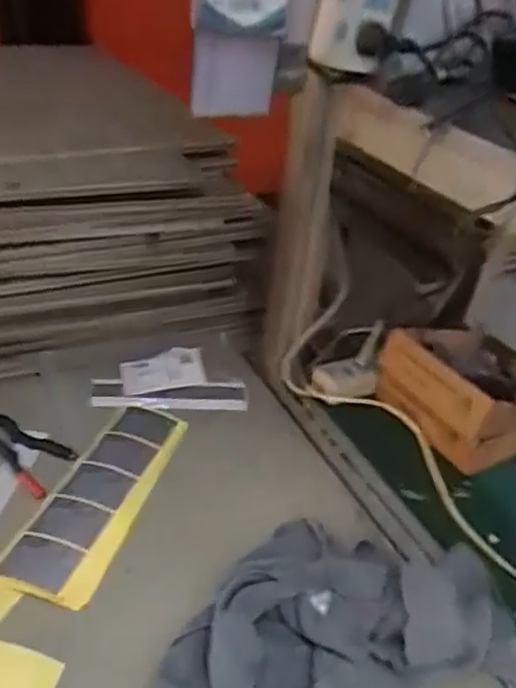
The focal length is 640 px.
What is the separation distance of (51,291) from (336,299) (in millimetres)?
373

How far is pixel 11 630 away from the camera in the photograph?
0.553 metres

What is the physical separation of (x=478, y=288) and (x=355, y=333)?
0.671 ft

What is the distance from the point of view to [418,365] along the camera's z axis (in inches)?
31.34

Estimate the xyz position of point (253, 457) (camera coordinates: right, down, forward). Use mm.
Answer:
(-5, 133, 750)

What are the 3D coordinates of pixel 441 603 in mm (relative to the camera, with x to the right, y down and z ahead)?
(167, 235, 578)

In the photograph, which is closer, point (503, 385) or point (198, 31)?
point (198, 31)

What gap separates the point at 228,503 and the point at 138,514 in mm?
93

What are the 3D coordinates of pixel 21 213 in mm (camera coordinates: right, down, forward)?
(-261, -143, 705)

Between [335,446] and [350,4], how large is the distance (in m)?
0.496

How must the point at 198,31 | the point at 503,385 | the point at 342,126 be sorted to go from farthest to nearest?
the point at 503,385
the point at 342,126
the point at 198,31

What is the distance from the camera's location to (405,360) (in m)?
0.810

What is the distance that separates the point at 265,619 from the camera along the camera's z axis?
1.860 feet

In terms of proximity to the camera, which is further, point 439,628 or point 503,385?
point 503,385

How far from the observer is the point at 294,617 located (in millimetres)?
569

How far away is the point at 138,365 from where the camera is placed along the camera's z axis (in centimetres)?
87.0

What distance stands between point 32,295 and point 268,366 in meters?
0.315

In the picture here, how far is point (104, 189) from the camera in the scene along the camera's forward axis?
709 millimetres

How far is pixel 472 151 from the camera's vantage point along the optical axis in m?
0.595

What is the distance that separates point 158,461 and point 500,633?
388 mm

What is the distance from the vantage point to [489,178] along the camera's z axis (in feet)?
1.964

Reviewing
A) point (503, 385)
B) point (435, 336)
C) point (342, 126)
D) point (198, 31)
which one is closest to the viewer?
point (198, 31)

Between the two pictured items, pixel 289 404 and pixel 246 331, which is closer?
pixel 289 404
